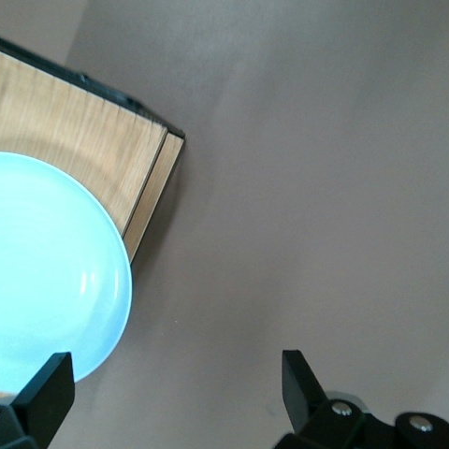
Query: Determine the vertical component, in the gripper camera image, of the pale blue plate at <13, 271>'s offset from the gripper's pointing line.
Result: Up by 0.5 inches
Query: I need to center on the pale blue plate at <13, 271>. Shift left or right?
Result: Left
Query: How far should the end effector advance along its axis to be level with the pale blue plate at <13, 271>?
Result: 4.5 inches
